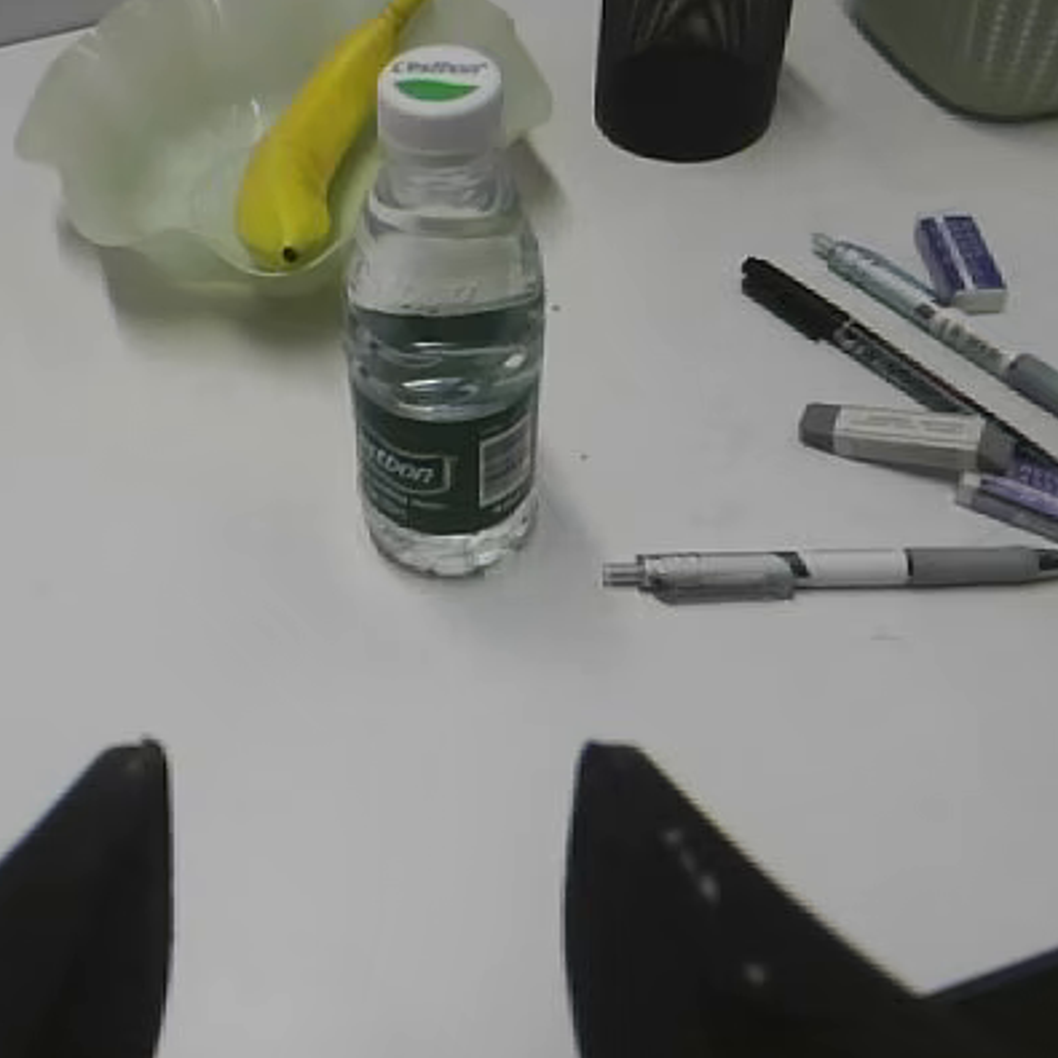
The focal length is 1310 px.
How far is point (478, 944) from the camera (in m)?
0.35
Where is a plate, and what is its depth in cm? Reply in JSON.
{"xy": [108, 119], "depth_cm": 57.2}
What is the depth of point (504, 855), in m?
0.37
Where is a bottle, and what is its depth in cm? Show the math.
Position in the image: (448, 344)
Endpoints: (346, 310), (542, 310)
Apparent span = 542 − 346 = 196 px
Actual span ≈ 5.4 cm
Distance from the camera = focal length × actual span ÷ apparent span = 1310 × 5.4 ÷ 196 = 36.1 cm
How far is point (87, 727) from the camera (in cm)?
40.7
